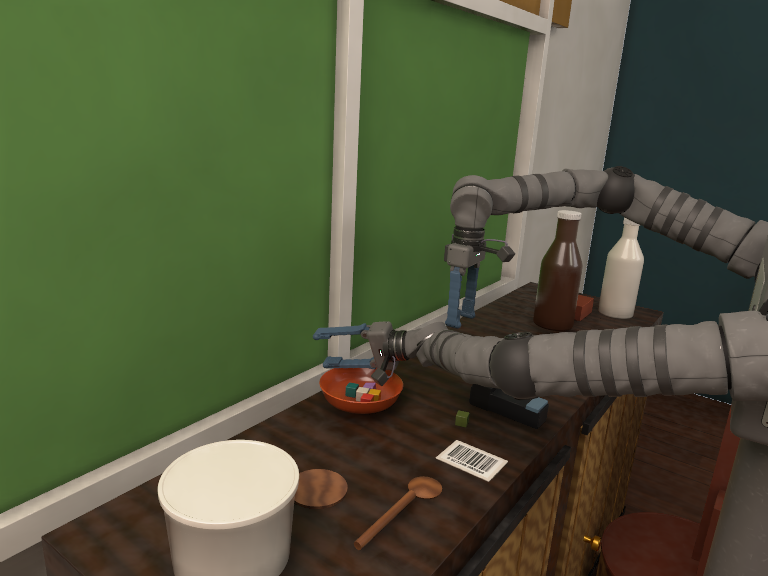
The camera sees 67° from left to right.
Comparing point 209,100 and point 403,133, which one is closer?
point 209,100

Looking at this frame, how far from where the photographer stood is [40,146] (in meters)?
0.857

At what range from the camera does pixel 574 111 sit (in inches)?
109.09

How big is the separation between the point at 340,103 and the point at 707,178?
2480mm

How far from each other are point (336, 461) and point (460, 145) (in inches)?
45.34

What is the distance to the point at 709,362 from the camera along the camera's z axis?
2.356 feet

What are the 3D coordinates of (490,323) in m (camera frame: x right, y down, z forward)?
(0.325, 0.108, 1.787)

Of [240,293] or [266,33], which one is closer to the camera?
[266,33]

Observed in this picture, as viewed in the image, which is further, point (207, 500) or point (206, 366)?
point (206, 366)

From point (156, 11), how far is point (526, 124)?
1569mm

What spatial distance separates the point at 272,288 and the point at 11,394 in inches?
21.57

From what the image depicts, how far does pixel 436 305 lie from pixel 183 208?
1.058 meters

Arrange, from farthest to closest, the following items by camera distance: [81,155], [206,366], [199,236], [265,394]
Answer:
[265,394] > [206,366] > [199,236] > [81,155]

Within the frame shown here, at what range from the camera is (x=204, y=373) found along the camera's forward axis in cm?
120.6

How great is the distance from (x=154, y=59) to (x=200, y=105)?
11.3 centimetres

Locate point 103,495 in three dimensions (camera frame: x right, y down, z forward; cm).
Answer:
(-49.6, 36.7, 103.4)

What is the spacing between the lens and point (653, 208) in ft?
3.912

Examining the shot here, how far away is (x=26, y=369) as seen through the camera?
2.992 feet

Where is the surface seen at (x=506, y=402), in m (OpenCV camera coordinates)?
(0.258, 0.241, 1.233)

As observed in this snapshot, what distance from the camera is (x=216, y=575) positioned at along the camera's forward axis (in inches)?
29.14

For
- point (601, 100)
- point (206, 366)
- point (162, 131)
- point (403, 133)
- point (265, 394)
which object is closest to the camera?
point (162, 131)

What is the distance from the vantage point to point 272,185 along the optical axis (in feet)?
4.082

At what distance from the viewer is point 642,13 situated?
3063 mm
